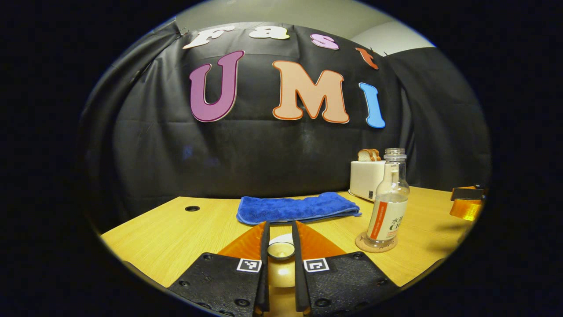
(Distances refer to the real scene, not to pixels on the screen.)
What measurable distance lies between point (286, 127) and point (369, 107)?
0.455m

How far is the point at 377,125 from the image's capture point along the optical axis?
56.5cm

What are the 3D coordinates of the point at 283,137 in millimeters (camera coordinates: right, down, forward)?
(11, -102, 514)

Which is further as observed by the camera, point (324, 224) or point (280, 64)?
point (280, 64)

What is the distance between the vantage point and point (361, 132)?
1.823 ft

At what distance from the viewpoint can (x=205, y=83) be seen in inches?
16.69

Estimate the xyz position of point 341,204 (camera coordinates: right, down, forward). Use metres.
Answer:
(0.161, 0.130, 0.334)

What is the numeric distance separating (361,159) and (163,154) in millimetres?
822

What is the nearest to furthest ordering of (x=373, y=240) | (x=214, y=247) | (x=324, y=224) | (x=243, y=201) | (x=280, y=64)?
1. (x=373, y=240)
2. (x=214, y=247)
3. (x=324, y=224)
4. (x=243, y=201)
5. (x=280, y=64)

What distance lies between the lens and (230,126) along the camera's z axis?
480 mm

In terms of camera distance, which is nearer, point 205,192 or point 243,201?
point 243,201

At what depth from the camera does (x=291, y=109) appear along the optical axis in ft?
1.600

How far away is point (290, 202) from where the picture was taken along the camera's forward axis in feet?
1.283

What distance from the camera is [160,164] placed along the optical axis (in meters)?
0.435

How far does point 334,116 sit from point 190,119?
58.8cm

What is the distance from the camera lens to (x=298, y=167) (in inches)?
21.31

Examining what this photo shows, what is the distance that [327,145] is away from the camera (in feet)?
1.775

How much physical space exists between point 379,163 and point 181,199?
0.767 metres

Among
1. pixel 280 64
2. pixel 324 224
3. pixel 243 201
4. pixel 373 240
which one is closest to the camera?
pixel 373 240

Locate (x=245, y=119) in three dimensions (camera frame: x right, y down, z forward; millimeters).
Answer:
(-131, -174, 483)

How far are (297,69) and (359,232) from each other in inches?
26.09

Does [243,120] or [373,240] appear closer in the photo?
[373,240]

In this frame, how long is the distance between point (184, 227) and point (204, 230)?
5.7cm
